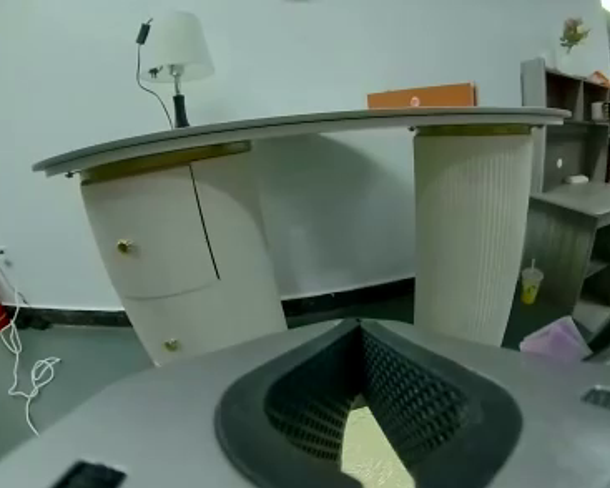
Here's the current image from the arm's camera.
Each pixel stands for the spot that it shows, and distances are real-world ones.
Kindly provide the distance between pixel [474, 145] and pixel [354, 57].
0.590 m
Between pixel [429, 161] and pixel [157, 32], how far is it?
0.779 m
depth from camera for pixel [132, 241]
0.412 m
